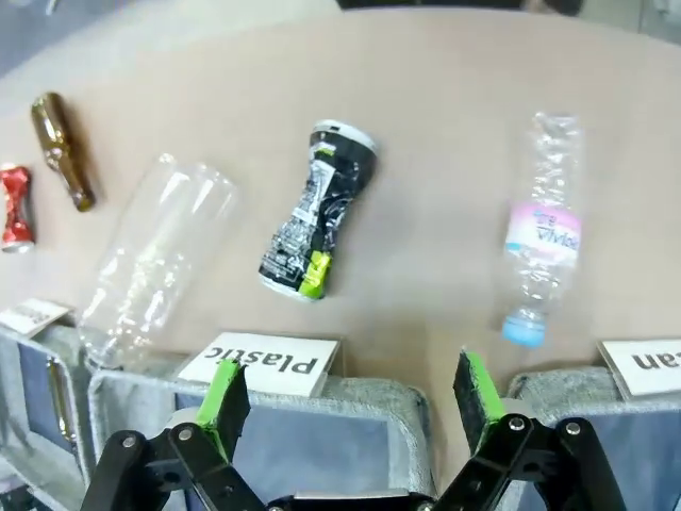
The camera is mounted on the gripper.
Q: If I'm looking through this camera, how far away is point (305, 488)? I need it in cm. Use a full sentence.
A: In this image, the depth of point (305, 488) is roughly 32.1 cm.
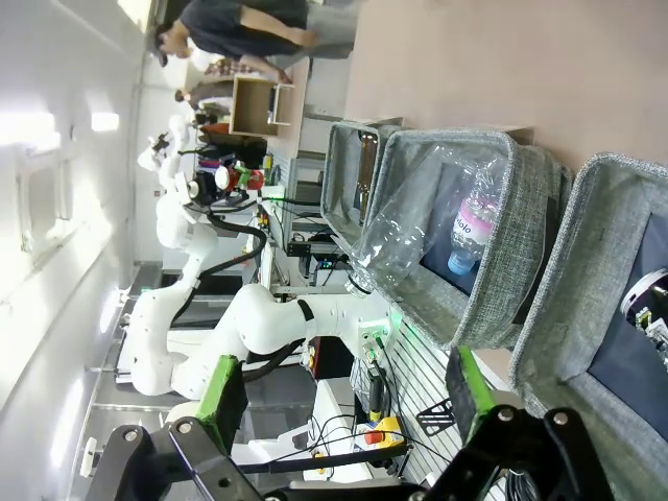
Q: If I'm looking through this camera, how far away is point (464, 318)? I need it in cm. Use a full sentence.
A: In this image, the depth of point (464, 318) is roughly 33.7 cm.
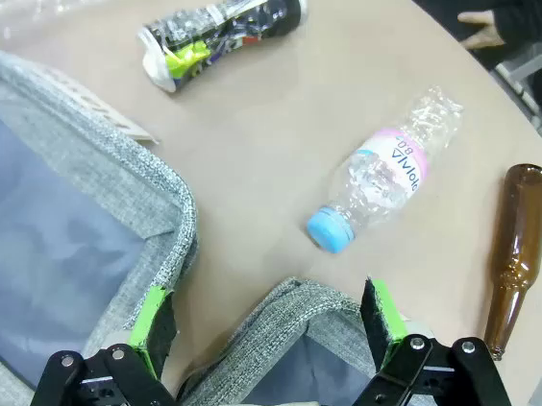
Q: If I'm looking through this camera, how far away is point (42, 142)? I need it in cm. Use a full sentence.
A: In this image, the depth of point (42, 142) is roughly 23.0 cm.
